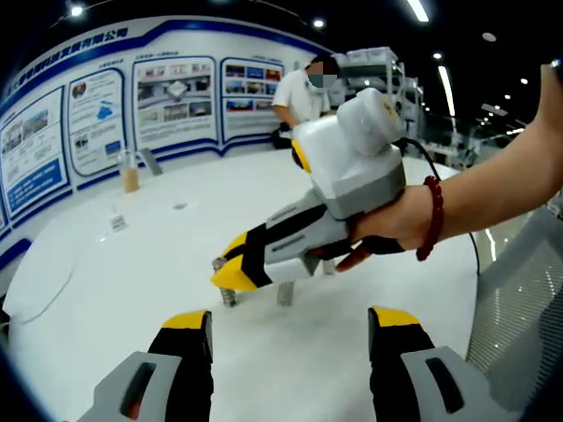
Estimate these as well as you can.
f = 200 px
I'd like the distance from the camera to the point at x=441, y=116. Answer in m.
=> 3.5
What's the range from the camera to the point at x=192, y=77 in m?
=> 1.6
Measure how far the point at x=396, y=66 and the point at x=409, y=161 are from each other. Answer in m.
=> 1.6
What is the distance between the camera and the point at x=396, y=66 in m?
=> 1.6
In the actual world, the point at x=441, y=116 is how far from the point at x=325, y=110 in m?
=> 4.5
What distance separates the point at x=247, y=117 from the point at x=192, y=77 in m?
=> 0.9
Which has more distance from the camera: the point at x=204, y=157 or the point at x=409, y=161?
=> point at x=204, y=157
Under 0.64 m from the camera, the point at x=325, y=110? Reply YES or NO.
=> NO
